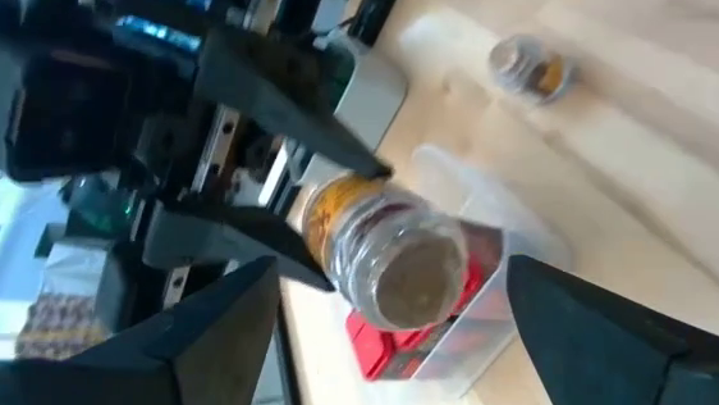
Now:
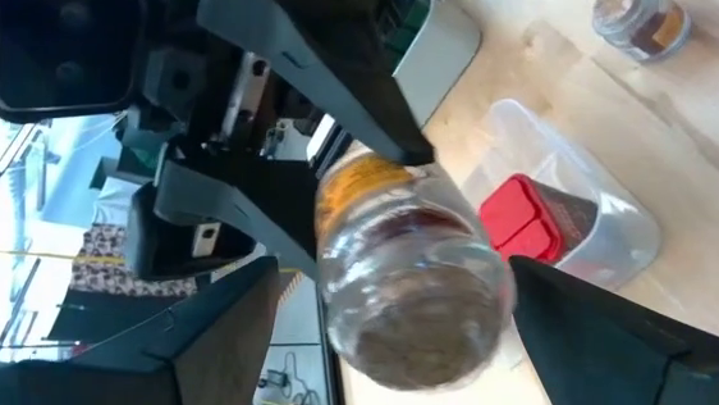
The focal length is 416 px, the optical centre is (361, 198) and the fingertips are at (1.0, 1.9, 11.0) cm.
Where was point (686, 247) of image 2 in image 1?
[590, 265]
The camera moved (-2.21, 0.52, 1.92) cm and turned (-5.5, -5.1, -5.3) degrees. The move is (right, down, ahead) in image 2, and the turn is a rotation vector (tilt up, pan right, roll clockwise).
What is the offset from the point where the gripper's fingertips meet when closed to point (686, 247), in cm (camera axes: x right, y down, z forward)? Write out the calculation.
Same point in image 1: (590, 265)
Lens distortion: small
Without the rotation = (590, 265) rotated by (5.5, 5.1, 5.3) degrees = (631, 250)
Disparity in x = 631 - 686 = -55 px
Pixels from centre = 631 - 361 = 270 px
Depth = (focal length * move right - pixels from centre * move ahead) / disparity = (416 * (-2.21) - 270 * 1.92) / (-55) = (-919.36 - 518.4) / (-55) = -1437.76 / (-55) = 26.1 cm
Right of the camera ~ 20.6 cm
Down from the camera ~ 3.1 cm
From the fingertips = (right, down, depth) - fingertips = (20.6, 3.1, 26.1) - (1.0, 1.9, 11.0) = (19.6, 1.2, 15.1) cm
Between the fingers? no
